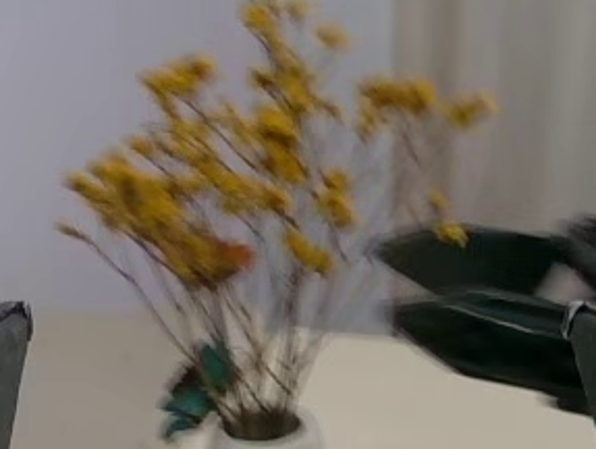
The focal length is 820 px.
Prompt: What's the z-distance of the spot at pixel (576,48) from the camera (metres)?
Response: 1.207 metres.

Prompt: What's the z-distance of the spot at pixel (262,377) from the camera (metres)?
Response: 0.310 metres.

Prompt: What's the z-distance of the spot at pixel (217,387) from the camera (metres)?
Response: 0.287 metres.

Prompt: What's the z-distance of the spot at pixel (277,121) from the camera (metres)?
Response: 0.260 metres.

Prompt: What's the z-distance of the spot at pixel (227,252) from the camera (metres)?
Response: 0.272 metres.

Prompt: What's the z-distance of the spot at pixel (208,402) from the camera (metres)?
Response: 0.293 metres.

